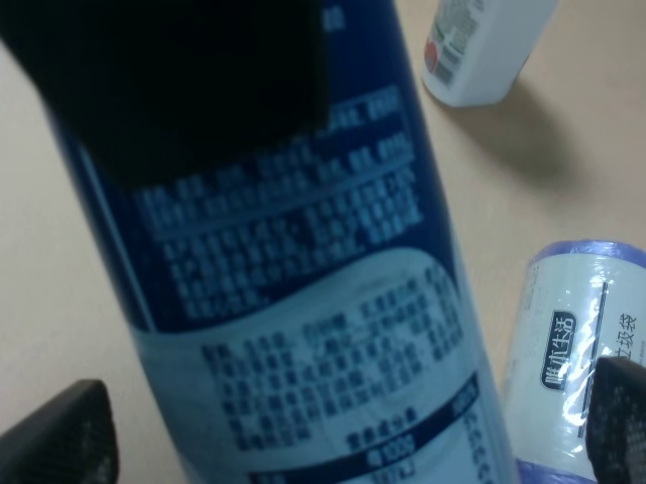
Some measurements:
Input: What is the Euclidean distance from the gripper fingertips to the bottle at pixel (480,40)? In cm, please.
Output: 26 centimeters
